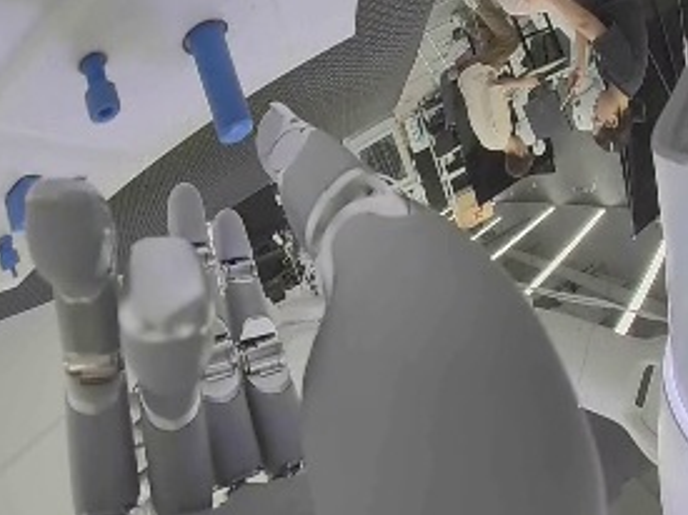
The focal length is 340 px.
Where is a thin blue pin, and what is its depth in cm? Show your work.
Location: (206, 43)
Opposite edges: (201, 22), (233, 140)
Apparent span = √((233 - 201)² + (140 - 22)²) = 122 px
Actual span ≈ 4.6 cm
Distance = focal length × actual span / apparent span = 340 × 4.6 / 122 = 12.8 cm
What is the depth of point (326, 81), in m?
0.29
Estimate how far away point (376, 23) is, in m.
0.23
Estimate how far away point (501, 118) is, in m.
1.60
